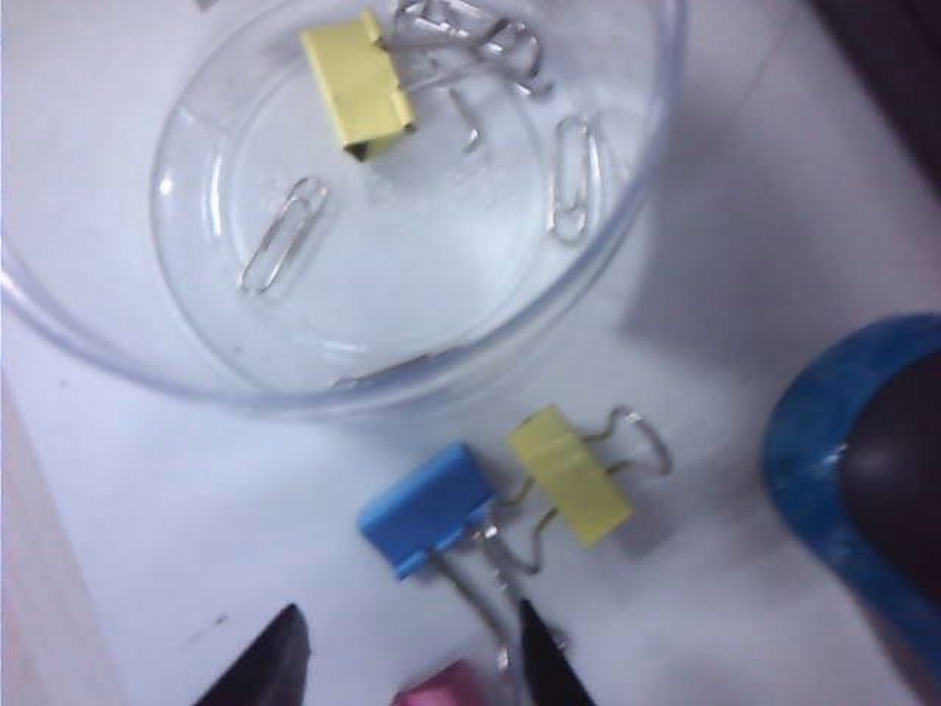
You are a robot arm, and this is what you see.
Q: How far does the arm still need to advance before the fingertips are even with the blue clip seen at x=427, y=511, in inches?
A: ~1.3 in
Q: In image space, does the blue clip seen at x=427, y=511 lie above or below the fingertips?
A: Above
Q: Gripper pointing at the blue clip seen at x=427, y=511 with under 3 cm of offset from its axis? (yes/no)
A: Yes
